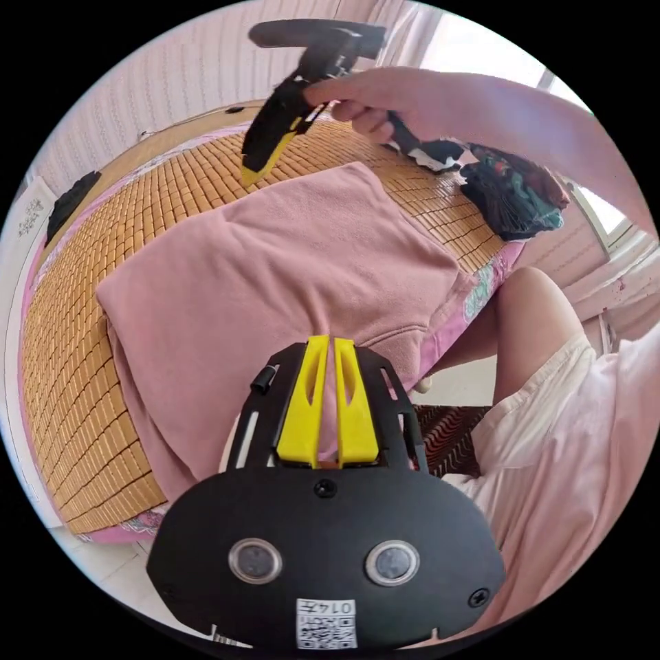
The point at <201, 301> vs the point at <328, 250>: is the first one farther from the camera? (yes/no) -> no
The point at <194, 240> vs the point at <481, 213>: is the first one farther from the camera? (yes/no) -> no
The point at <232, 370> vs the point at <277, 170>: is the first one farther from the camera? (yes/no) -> no
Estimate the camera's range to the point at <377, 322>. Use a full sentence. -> From the viewpoint of this photo, the point at <377, 322> is 216 mm away.
